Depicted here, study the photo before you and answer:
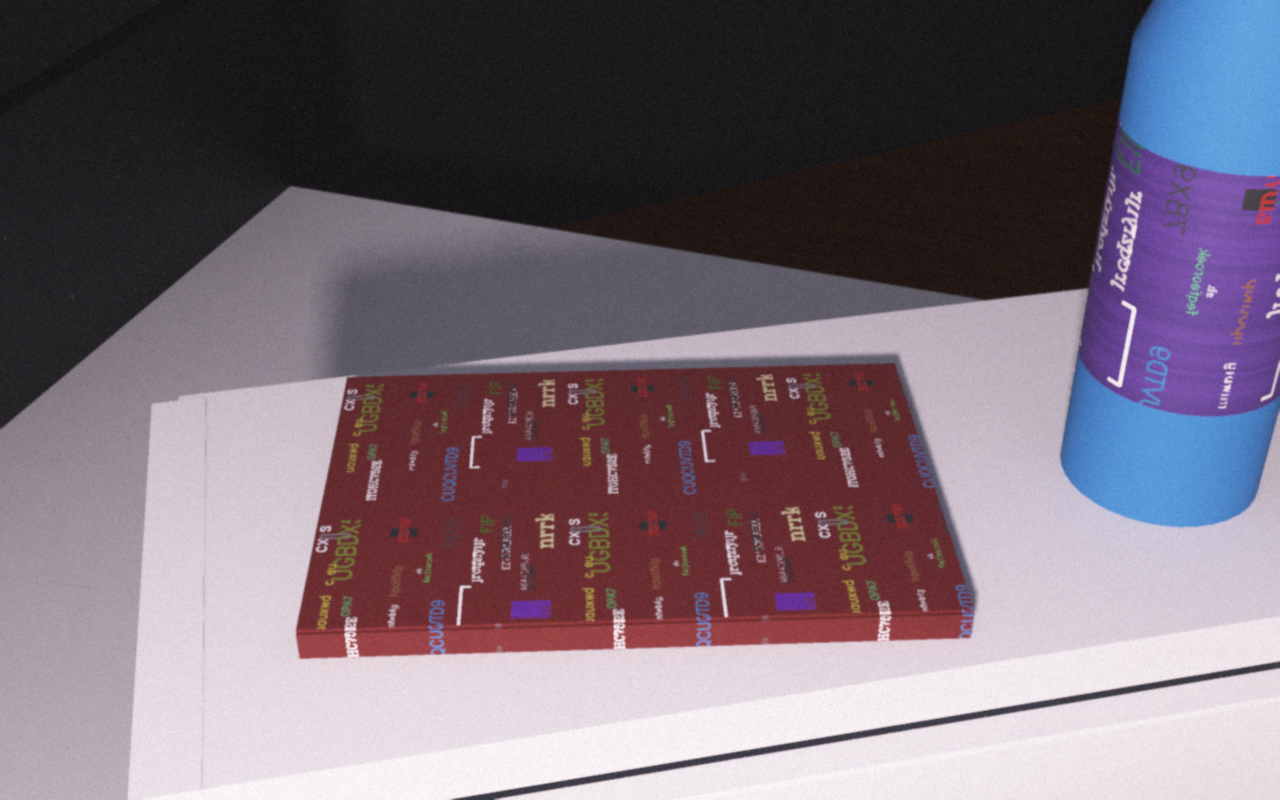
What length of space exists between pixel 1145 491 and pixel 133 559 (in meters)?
0.631

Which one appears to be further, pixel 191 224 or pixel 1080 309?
pixel 191 224

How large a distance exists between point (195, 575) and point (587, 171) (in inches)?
87.00

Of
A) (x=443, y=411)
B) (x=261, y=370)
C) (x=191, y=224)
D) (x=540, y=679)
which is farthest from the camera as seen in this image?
(x=191, y=224)

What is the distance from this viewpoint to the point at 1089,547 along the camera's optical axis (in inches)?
18.49

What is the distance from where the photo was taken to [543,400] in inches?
20.37

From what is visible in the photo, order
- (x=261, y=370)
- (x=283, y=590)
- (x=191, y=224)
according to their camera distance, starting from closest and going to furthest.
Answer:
(x=283, y=590) → (x=261, y=370) → (x=191, y=224)

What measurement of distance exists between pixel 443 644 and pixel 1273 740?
0.773ft

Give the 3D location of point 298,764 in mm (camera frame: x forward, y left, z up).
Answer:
(400, 85, -91)

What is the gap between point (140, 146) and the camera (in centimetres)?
111.7

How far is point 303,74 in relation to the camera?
7.630ft

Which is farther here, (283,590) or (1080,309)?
(1080,309)

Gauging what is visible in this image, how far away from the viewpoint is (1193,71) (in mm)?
407

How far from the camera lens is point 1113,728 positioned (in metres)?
0.437

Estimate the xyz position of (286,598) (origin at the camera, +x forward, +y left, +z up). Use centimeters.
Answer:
(45.2, 10.0, -5.6)

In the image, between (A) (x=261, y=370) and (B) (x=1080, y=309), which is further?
(A) (x=261, y=370)

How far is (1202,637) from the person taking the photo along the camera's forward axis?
1.450ft

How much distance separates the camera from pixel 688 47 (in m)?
2.594

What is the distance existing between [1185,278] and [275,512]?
0.271 meters

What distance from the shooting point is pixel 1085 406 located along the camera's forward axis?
1.573 ft

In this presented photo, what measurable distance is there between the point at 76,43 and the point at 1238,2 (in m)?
2.018

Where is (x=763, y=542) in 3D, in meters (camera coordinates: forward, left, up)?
(0.457, -0.035, -0.041)

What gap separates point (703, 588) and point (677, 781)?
0.053 metres
